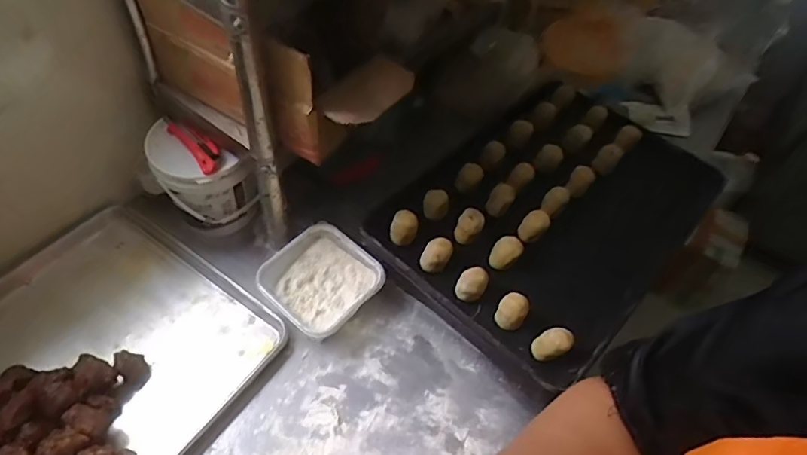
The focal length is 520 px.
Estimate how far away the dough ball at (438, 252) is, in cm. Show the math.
Opposite edges: (445, 237), (427, 272)
Real size ≈ 6.1 cm
Size in pixels = √((445 - 427)² + (272 - 237)²) = 39 px
Depth = focal length × real size / size in pixels = 520 × 6.1 / 39 = 81.3 cm
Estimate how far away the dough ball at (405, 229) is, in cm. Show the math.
Opposite edges: (404, 209), (404, 245)
Real size ≈ 5.8 cm
Size in pixels = 245 - 209 = 36 px
Depth = focal length × real size / size in pixels = 520 × 5.8 / 36 = 83.8 cm
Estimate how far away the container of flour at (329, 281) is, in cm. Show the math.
Opposite edges: (284, 316), (357, 244)
Real size ≈ 16.5 cm
Size in pixels = √((357 - 284)² + (316 - 244)²) = 103 px
Depth = focal length × real size / size in pixels = 520 × 16.5 / 103 = 83.3 cm
